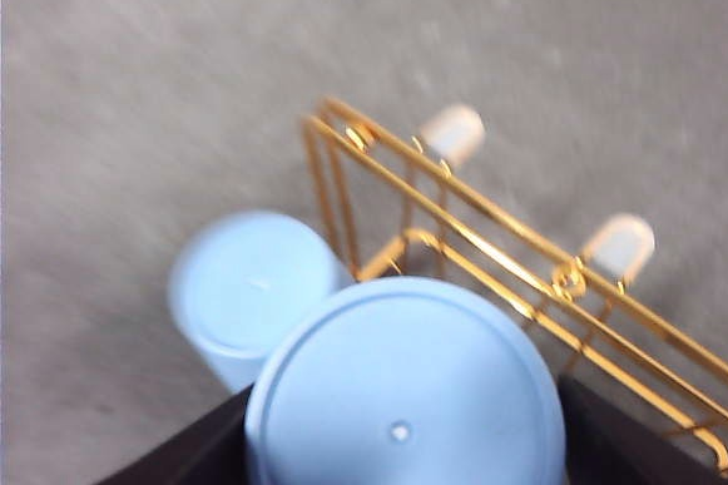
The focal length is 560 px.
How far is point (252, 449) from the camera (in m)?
0.10
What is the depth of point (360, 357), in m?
0.11
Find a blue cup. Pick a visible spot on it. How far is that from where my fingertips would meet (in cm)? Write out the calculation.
Where the fingertips would meet: pixel (415, 398), depth ≈ 12.3 cm
Blue cup: pixel (257, 270), depth ≈ 20.4 cm
Ahead = object depth - fingertip depth = 20.4 - 12.3 = 8.1 cm
Right of the fingertips ≈ -5.6 cm
Down from the fingertips ≈ -2.7 cm
Distance = √(ahead² + right² + down²) = √(8.1² + (-5.6)² + (-2.7)²) = 10.2 cm
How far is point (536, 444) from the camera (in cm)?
10.0
